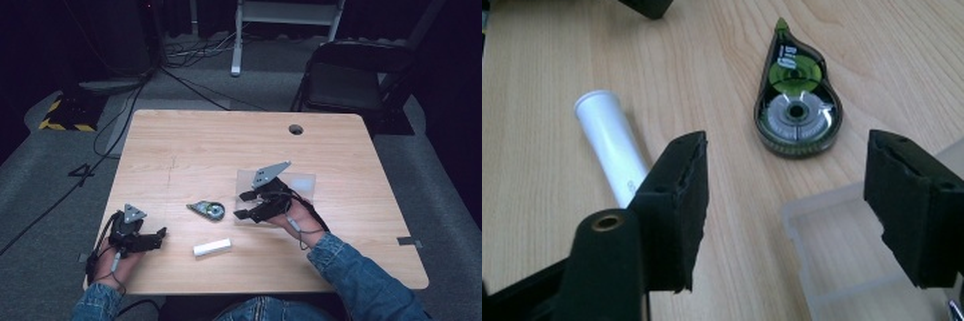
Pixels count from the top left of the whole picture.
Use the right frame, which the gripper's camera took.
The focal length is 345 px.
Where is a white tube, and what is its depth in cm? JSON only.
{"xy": [612, 145], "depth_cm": 18.1}
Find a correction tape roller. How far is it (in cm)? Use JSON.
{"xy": [795, 97], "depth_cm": 19.4}
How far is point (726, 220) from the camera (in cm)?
17.7
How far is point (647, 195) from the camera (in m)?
0.068
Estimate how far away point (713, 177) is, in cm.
19.0
